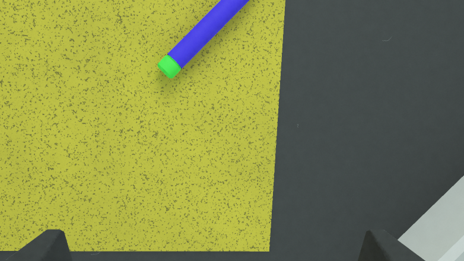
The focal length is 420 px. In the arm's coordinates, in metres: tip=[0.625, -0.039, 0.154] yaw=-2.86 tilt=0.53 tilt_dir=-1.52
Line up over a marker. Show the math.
Marker: pixel (199, 36)
Spot straight below the gripper: (181, 158)
Offset right in the image ≈ 0.010 m
Offset up in the image ≈ 0.068 m
Image right, in the arm's axes = (cos(yaw), sin(yaw)) = (cos(-2.86), sin(-2.86)) = (-0.961, -0.278)
Image up, in the arm's axes = (-sin(yaw), cos(yaw)) = (0.278, -0.961)
Move = offset right * image right + offset up * image up = 0.010 * (-0.961, -0.278) + 0.068 * (0.278, -0.961) = (0.009, -0.068) m
Goal = tip + move = (0.625, -0.039) + (0.009, -0.068) = (0.634, -0.107) m
Length of the move = sqrt(0.009^2 + (-0.068)^2) = 0.069 m
Already lined up (within 0.02 m)? 0.069 >= 0.02, so no
